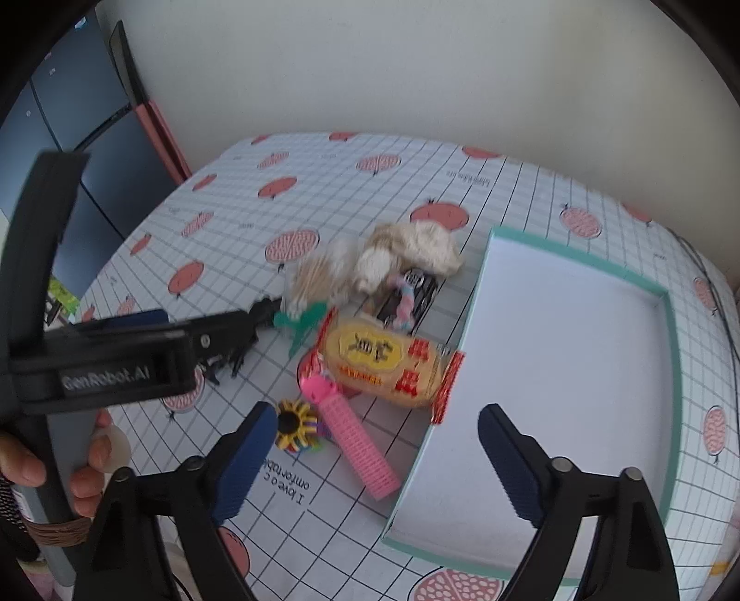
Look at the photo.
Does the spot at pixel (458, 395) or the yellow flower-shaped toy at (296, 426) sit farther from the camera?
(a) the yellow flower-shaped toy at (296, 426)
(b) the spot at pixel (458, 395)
(b) the spot at pixel (458, 395)
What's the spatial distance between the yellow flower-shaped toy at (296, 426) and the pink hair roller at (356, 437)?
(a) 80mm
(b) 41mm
(b) 41mm
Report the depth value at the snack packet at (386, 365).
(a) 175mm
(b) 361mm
(a) 175mm
